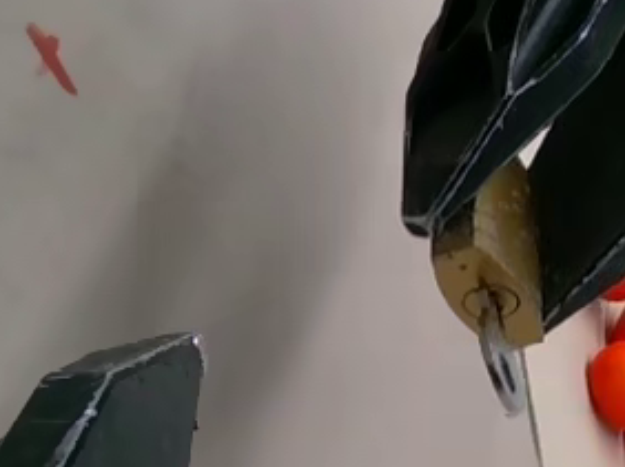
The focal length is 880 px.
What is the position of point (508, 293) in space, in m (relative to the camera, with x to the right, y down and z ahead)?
(0.025, 0.007, 0.108)

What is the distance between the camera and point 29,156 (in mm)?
169

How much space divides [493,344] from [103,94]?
11.2 cm

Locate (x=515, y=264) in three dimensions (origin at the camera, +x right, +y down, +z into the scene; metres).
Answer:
(0.026, 0.004, 0.109)

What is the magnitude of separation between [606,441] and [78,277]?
0.32m

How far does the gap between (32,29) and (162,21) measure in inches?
1.68

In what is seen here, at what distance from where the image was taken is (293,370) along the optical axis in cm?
20.7

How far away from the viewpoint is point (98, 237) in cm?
17.5

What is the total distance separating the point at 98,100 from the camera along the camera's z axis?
0.19 meters

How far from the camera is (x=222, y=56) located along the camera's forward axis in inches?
9.15

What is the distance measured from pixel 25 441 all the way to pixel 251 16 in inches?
7.73

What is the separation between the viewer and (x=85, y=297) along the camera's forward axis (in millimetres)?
166

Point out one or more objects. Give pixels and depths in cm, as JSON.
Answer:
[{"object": "key", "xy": [501, 364], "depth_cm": 11.8}, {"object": "padlock", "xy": [488, 251], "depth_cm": 10.3}]

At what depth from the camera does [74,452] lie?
68 mm

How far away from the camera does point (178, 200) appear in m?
0.20
